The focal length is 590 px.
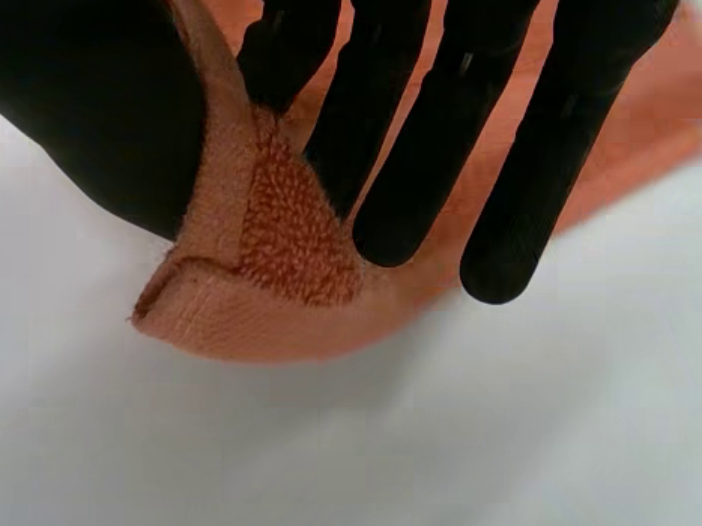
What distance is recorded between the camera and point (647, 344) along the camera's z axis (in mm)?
267

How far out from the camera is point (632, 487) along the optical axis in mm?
240

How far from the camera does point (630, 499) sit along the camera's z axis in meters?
0.238

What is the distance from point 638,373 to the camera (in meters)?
0.259

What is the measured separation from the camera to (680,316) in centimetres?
28.1

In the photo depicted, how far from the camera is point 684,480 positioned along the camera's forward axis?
249 mm

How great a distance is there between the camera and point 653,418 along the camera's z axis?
25.4cm

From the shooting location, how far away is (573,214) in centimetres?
27.4

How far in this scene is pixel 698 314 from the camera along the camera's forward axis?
0.938 feet
